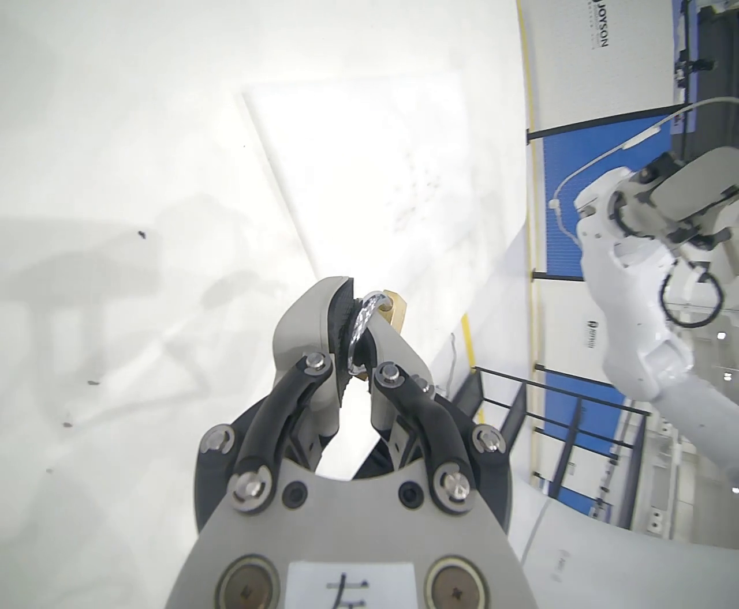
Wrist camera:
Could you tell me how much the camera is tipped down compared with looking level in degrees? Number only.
40

